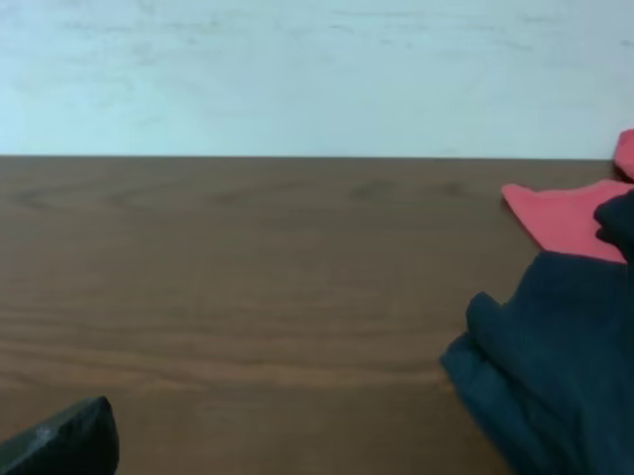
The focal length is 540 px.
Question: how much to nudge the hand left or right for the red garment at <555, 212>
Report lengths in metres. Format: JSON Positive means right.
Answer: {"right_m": 0.166}

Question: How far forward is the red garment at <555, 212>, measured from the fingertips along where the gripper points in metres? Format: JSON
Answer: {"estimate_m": 0.400}

